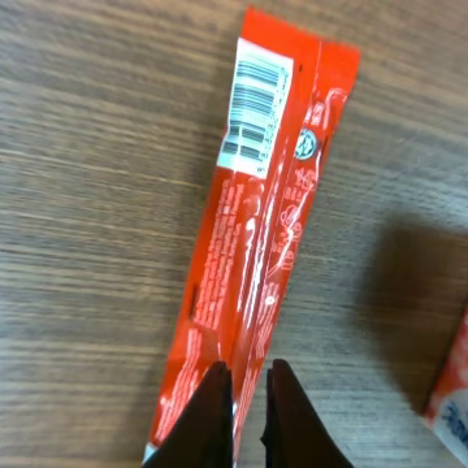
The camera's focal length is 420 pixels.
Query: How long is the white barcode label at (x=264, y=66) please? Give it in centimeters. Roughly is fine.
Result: Approximately 3 cm.
